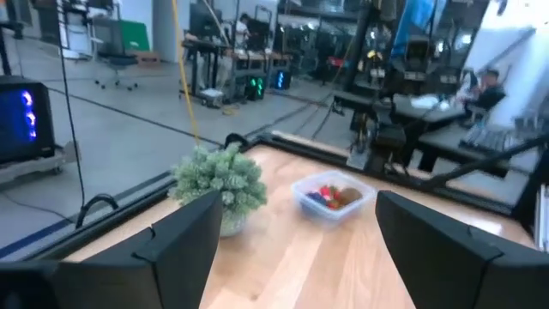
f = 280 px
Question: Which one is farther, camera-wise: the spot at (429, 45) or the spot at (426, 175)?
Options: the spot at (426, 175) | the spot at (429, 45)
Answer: the spot at (426, 175)

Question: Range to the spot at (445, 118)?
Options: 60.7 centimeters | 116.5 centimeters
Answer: 116.5 centimeters

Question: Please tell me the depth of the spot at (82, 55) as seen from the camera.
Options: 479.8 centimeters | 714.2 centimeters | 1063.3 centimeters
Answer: 479.8 centimeters

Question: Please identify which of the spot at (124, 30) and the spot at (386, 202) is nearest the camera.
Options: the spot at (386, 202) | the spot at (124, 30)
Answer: the spot at (386, 202)

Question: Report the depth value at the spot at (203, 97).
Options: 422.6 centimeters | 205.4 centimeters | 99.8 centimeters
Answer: 422.6 centimeters

